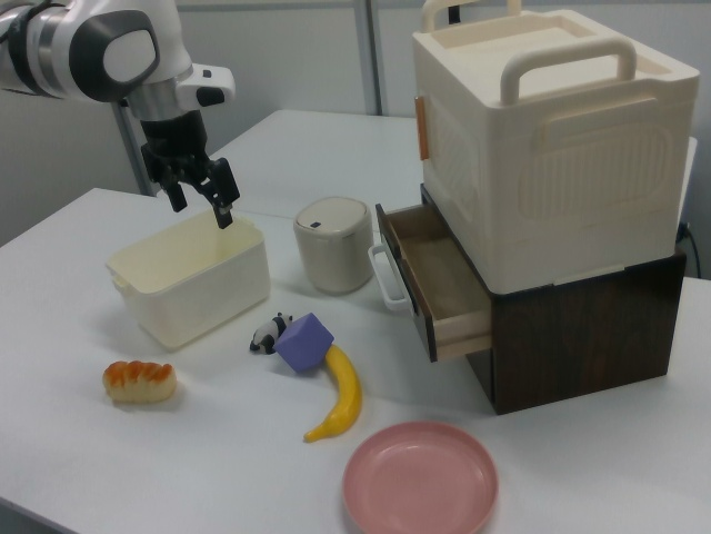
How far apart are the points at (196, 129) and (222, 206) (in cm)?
10.6
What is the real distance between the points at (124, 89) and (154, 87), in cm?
6.8
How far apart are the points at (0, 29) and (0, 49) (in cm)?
2.1
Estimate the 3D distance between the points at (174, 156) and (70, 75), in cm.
18.4
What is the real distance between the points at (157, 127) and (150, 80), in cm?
6.5
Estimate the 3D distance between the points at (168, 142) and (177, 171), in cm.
6.9
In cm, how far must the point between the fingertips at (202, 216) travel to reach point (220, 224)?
5.1
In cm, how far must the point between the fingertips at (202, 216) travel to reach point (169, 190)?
5.9
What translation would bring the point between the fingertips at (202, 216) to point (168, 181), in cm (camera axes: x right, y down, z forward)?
-3.9, -4.4, -3.3
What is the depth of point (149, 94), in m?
0.790
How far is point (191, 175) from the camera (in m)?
0.879
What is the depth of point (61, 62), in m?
0.681
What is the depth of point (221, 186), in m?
0.864
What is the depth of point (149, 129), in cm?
83.3
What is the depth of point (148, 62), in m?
0.732
